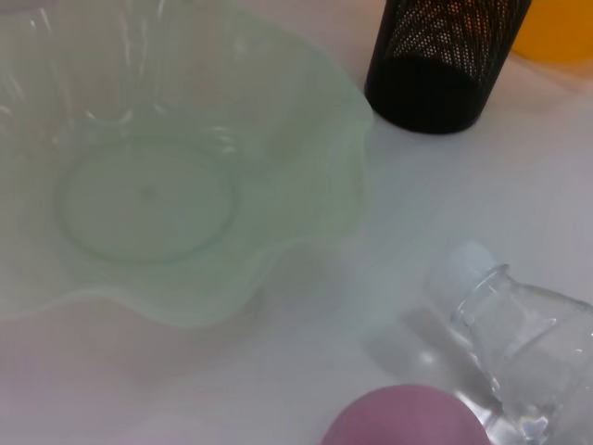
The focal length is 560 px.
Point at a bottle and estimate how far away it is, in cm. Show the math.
Location: (525, 334)
Opposite edges: (476, 361), (573, 299)
Size in the image = sqrt((573 - 476)^2 + (361 - 299)^2) = 115 px
Physical size ≈ 4.5 cm
Depth = focal length * physical size / size in the image = 560 * 4.5 / 115 = 21.9 cm
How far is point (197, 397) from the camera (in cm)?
22.9
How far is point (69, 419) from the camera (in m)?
0.217
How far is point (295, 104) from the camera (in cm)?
31.8
